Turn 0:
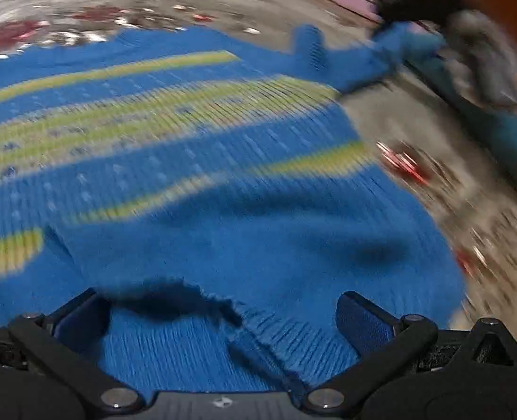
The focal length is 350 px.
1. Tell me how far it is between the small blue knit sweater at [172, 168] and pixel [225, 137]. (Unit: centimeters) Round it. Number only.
5
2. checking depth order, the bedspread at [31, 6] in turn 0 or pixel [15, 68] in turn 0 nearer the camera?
pixel [15, 68] in turn 0
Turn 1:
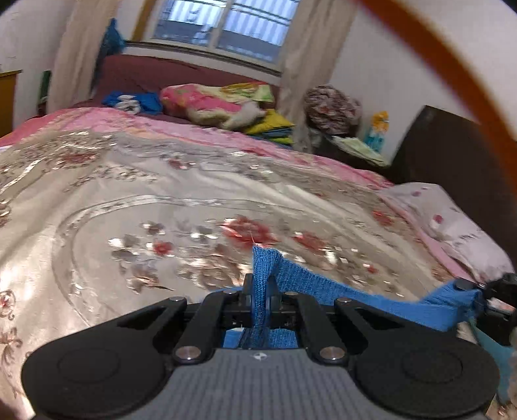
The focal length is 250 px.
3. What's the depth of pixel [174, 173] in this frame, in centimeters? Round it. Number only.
54
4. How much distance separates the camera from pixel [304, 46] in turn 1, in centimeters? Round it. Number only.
175
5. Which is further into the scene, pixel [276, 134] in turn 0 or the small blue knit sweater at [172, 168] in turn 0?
pixel [276, 134] in turn 0
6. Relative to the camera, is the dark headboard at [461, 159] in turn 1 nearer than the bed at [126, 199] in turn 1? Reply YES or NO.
NO
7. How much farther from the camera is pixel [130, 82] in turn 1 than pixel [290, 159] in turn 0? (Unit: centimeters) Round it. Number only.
139
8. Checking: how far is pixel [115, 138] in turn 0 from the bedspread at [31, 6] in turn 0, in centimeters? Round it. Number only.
43
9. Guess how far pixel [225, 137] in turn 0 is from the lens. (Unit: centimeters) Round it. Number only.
23
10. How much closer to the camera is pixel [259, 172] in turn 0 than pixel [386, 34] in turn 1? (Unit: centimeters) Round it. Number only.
135
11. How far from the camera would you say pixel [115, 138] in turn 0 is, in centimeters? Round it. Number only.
20
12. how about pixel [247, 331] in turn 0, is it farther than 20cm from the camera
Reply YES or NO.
NO
